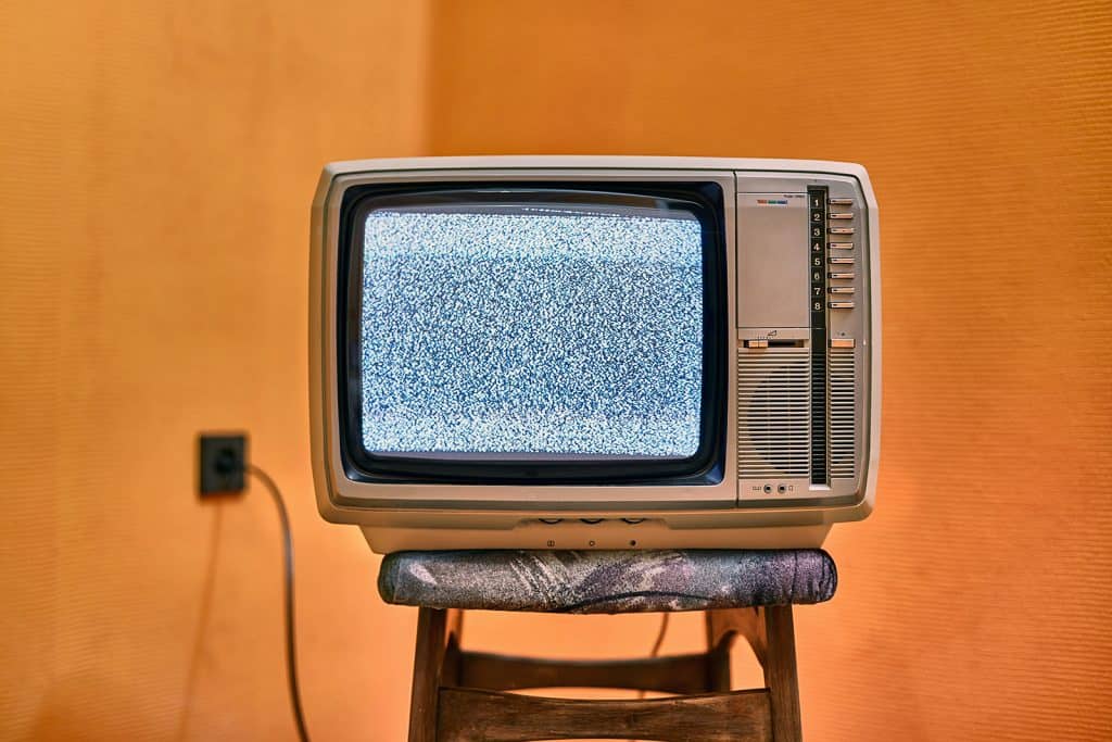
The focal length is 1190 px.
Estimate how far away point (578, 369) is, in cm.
94.5
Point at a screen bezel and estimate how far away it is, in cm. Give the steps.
Location: (550, 466)
Opposite edges: (339, 356), (727, 339)
Size in the image = sqrt((727 - 339)^2 + (356 - 339)^2) = 388 px
Physical size ≈ 30.6 cm
Distance from the camera = focal length * physical size / size in the image = 1190 * 30.6 / 388 = 93.9 cm
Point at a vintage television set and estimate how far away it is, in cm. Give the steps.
Location: (594, 349)
Opposite edges: (310, 349), (879, 353)
Size in the image = sqrt((879 - 310)^2 + (353 - 349)^2) = 569 px
Physical size ≈ 45.1 cm
Distance from the camera = focal length * physical size / size in the image = 1190 * 45.1 / 569 = 94.3 cm
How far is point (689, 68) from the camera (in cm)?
139.4
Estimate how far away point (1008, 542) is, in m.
1.243
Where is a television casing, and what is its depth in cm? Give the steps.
Location: (626, 503)
Opposite edges: (314, 427), (879, 338)
Size in the image = sqrt((879 - 314)^2 + (427 - 338)^2) = 572 px
Physical size ≈ 44.8 cm
Distance from the camera = focal length * physical size / size in the image = 1190 * 44.8 / 572 = 93.2 cm
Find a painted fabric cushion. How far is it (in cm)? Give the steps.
Location: (605, 578)
Opposite edges: (378, 582), (835, 578)
Size in the image = sqrt((835 - 378)^2 + (582 - 578)^2) = 457 px
Physical size ≈ 35.8 cm
Distance from the camera = focal length * physical size / size in the image = 1190 * 35.8 / 457 = 93.2 cm
